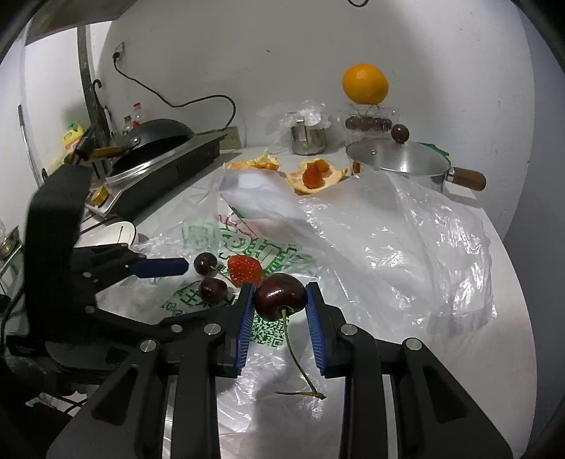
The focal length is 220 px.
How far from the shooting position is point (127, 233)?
298 mm

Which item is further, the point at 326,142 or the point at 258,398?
the point at 326,142

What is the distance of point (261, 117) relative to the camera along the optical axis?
0.592 metres

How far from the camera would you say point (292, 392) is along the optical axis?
124 millimetres

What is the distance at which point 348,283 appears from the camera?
14.9 centimetres

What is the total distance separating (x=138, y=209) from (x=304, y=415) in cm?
46.0

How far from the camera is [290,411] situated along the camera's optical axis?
111 millimetres

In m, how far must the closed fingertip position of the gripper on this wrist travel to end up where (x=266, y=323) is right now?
0.066

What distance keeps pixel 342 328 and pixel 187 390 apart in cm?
6.1

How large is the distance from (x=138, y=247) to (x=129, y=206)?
0.180 meters

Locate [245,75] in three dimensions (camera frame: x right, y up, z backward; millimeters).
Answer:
(-102, 461, -519)

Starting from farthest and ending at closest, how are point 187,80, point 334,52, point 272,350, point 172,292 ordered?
point 187,80 → point 334,52 → point 172,292 → point 272,350

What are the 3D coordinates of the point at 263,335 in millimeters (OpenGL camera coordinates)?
(-13, -88, -167)

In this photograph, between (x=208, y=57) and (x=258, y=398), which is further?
(x=208, y=57)

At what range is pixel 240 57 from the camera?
48.5cm

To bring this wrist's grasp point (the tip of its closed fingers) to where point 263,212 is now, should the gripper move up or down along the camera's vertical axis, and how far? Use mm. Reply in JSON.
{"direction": "up", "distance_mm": 53}

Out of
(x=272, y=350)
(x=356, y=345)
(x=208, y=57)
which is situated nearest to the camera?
(x=356, y=345)

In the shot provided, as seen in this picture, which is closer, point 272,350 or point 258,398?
point 258,398

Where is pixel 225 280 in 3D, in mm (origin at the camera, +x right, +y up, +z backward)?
(-59, -53, -225)

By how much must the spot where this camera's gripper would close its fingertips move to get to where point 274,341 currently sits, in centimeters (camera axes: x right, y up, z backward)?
(-0.5, -5.4, -3.2)

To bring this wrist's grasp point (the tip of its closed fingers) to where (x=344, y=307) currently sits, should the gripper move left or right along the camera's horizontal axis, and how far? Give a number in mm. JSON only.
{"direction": "right", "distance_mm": 47}

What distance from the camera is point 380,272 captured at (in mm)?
122

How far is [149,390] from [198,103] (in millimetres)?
796

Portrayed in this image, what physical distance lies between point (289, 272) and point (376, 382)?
170 mm

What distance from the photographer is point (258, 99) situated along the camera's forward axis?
0.558 m

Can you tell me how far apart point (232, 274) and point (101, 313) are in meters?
0.125

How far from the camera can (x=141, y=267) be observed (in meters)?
0.164
